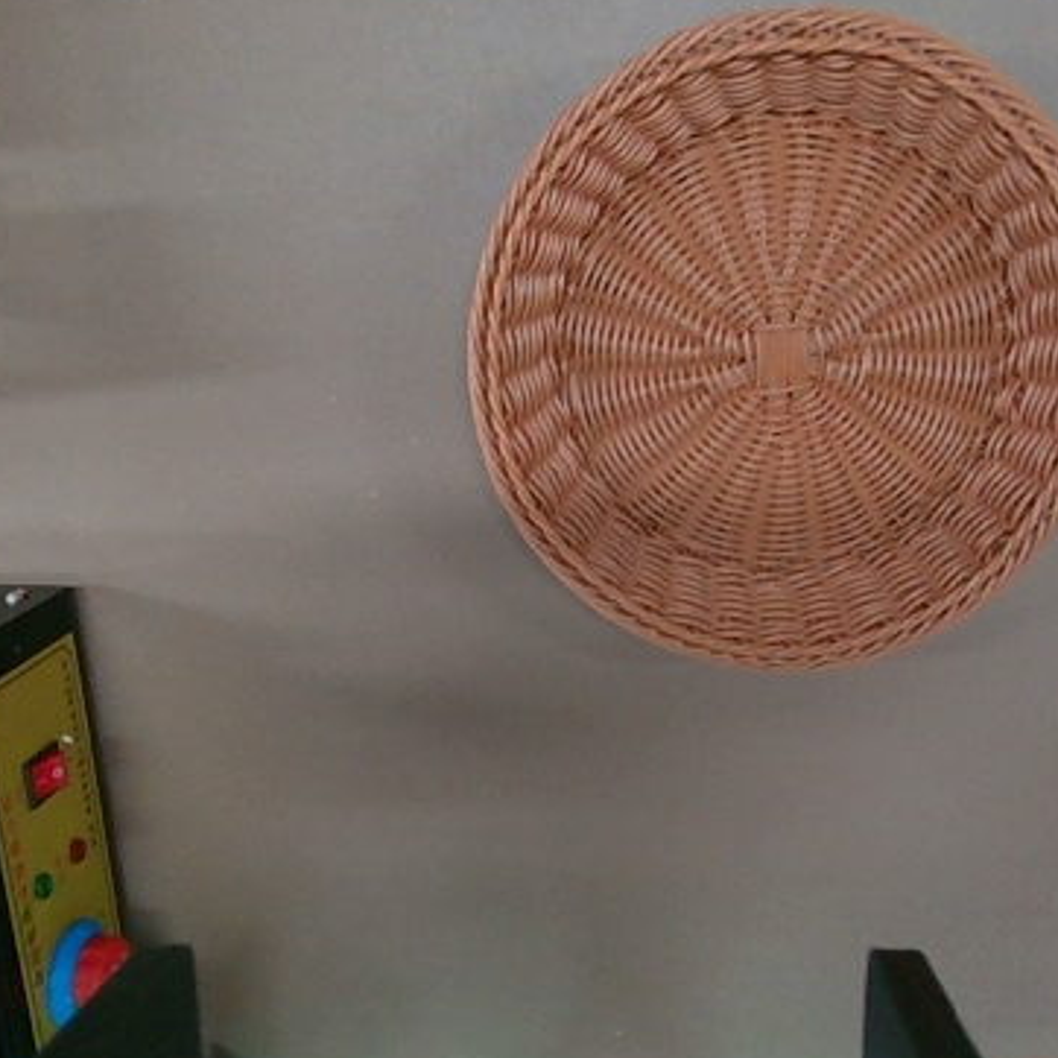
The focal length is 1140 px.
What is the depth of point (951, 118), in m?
0.491
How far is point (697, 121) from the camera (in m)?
0.510
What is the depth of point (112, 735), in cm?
64.6
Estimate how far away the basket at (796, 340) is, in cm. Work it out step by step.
Actual span ~ 29.0 cm
Opposite edges: (796, 13), (796, 667)
Span in the image = 667 - 13 = 654 px
Depth = focal length * actual span / span in the image = 1140 * 29.0 / 654 = 50.6 cm
